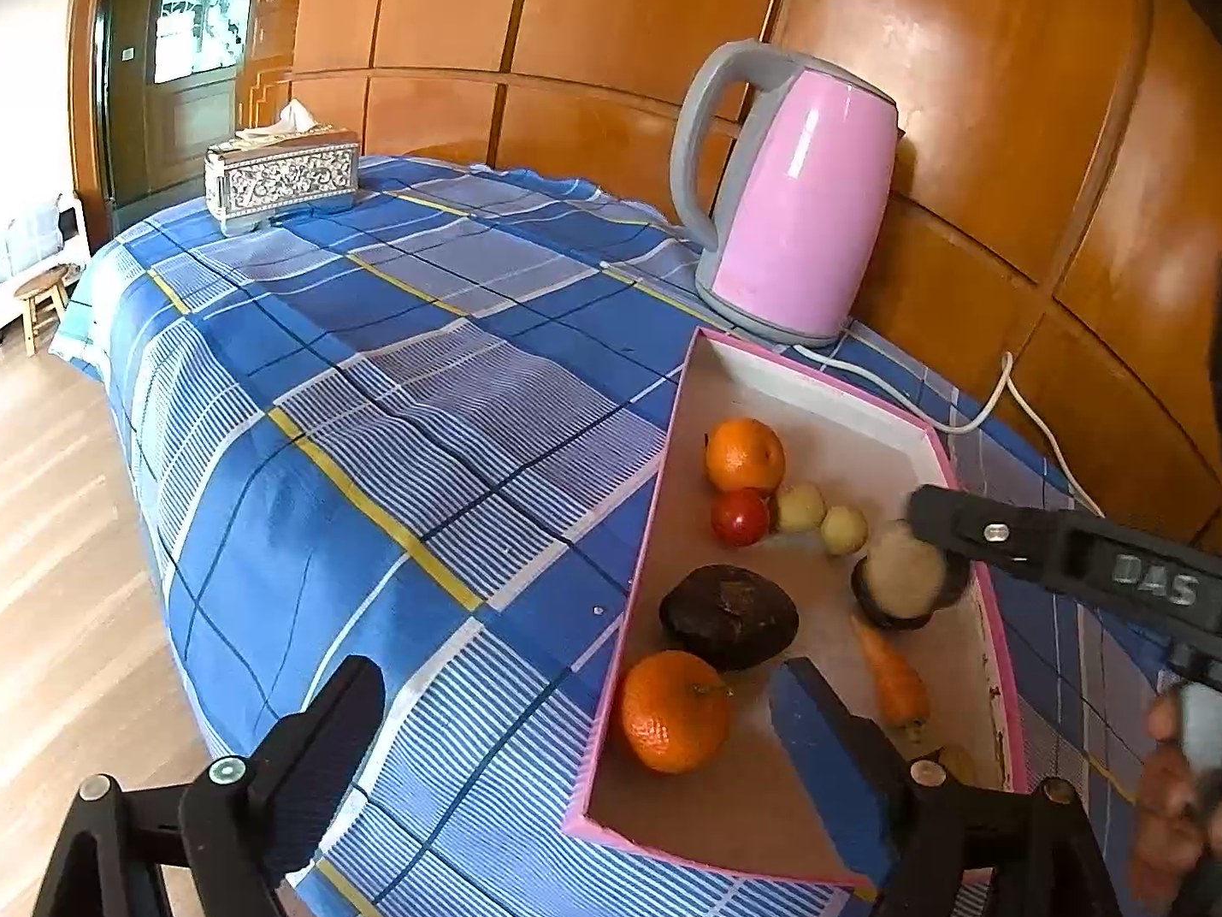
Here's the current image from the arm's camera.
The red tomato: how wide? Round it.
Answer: 1 inch.
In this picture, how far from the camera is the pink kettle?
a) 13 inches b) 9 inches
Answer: a
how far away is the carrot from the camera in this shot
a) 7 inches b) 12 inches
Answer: a
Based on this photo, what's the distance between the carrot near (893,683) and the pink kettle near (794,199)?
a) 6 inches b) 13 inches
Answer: b
